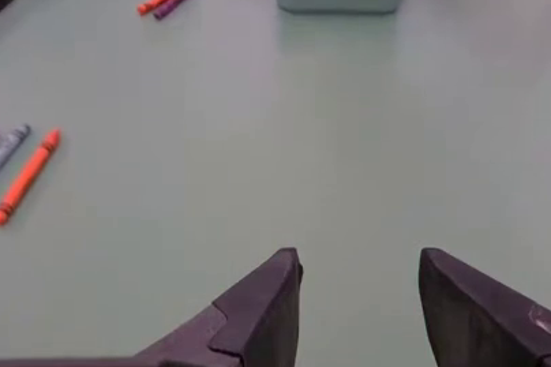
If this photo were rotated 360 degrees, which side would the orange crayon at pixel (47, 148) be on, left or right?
left
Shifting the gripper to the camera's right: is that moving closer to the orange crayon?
no
